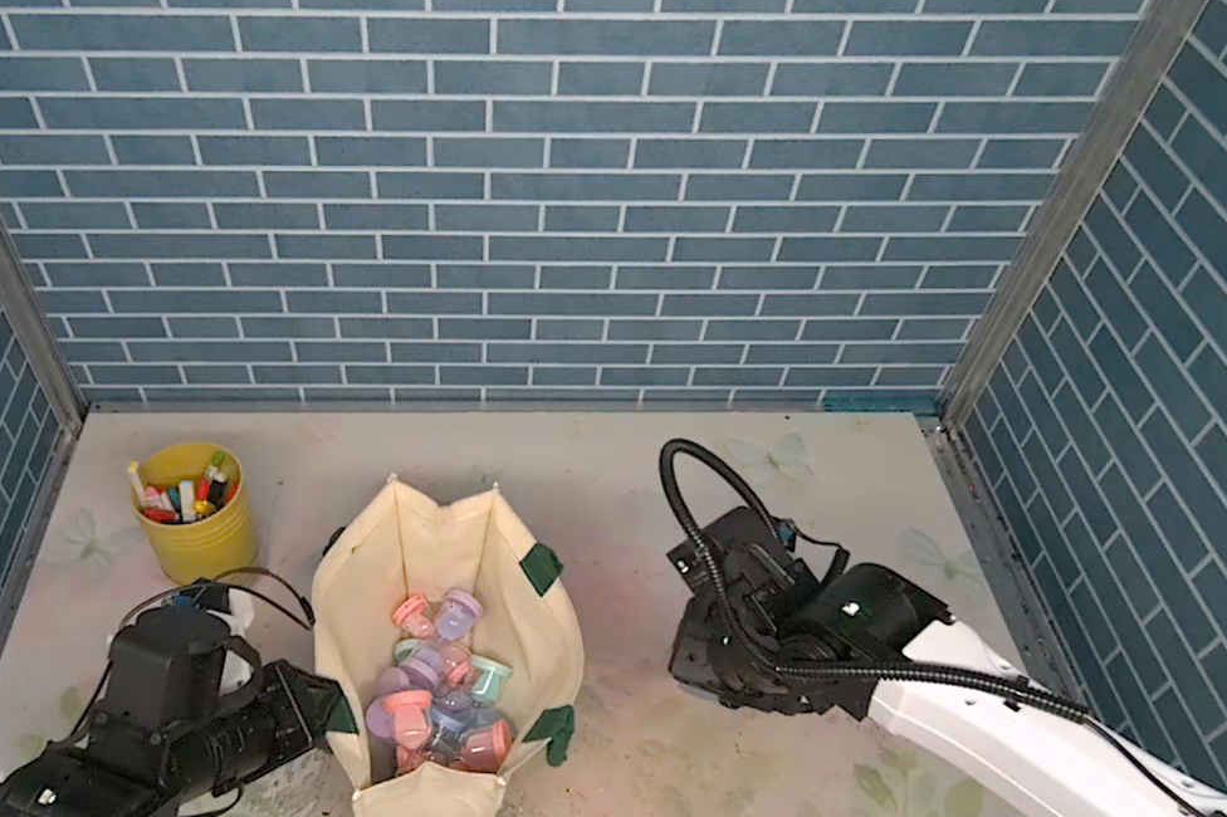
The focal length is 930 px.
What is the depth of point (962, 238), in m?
1.078
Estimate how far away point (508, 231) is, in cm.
106.7
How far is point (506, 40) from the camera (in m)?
0.900
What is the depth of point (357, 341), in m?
1.188
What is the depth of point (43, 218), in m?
1.049
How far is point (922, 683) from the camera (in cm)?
50.6
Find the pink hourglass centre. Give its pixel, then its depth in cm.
(410, 610), 97.1 cm
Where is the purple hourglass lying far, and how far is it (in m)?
(454, 610), 0.950 m
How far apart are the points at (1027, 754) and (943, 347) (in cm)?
86.3
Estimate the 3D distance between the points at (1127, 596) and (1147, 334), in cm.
26.5
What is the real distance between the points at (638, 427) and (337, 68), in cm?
58.1
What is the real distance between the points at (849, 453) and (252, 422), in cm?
78.8
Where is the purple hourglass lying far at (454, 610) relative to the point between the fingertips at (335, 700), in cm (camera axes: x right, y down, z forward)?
9.1, -4.7, 20.3
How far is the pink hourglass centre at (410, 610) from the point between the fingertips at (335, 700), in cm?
23.3
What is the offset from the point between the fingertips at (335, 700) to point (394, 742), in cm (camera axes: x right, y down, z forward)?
4.1, 5.2, 6.8
